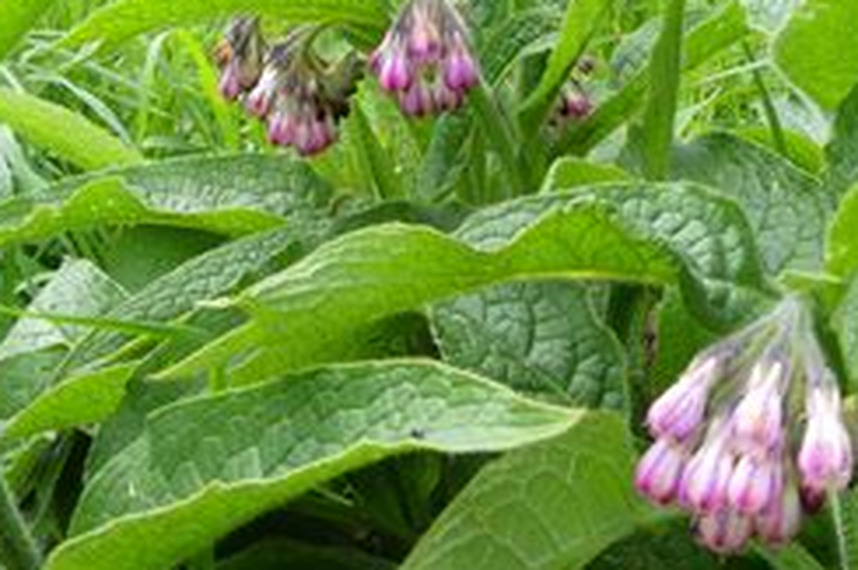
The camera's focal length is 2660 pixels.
- how far is it the clump of wildflowers near (751, 435) to the green leaf near (488, 257)
A: 1.9 cm
B: 3.4 cm
C: 6.2 cm
D: 11.3 cm
- C
- Hey, how wide's the clump of wildflowers near (751, 435)?
A: 4.0 cm
B: 7.9 cm
C: 2.0 cm
- A
- Please tell me the depth of the clump of wildflowers near (751, 435) as seen from the camera.
A: 51.1 cm
B: 24.4 cm
- A
